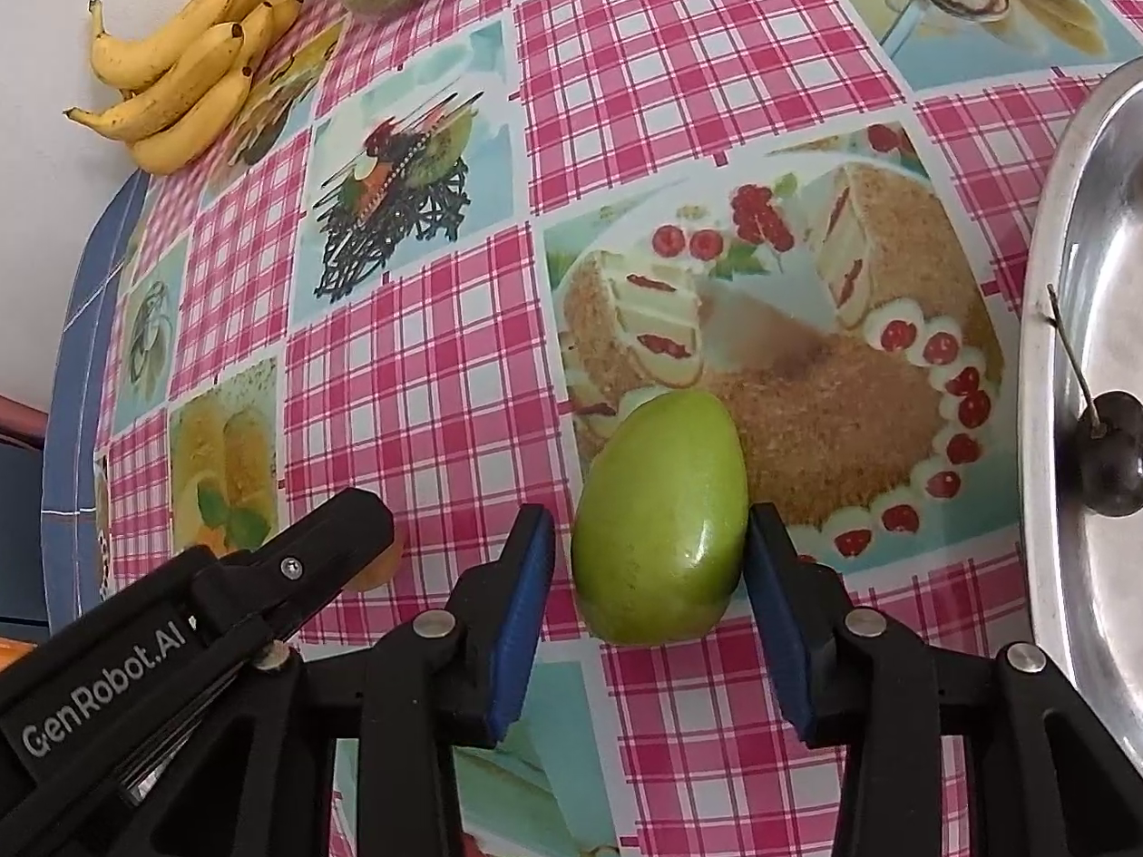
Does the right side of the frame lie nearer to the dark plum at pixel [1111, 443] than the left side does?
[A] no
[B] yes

B

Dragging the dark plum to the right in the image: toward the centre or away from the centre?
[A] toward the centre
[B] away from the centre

B

